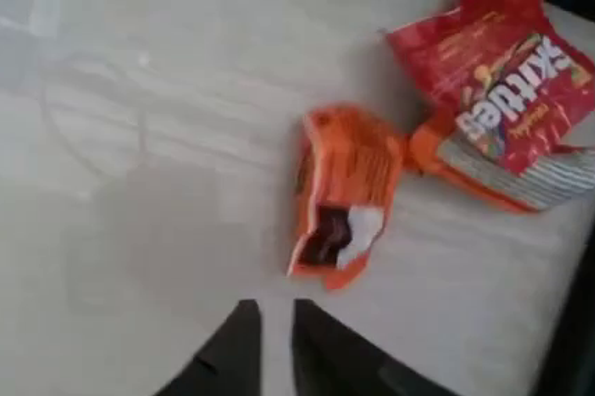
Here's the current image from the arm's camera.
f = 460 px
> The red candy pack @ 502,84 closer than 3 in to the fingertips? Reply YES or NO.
NO.
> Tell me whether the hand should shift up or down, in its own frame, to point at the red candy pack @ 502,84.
Up.
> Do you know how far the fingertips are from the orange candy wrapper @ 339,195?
7 cm.
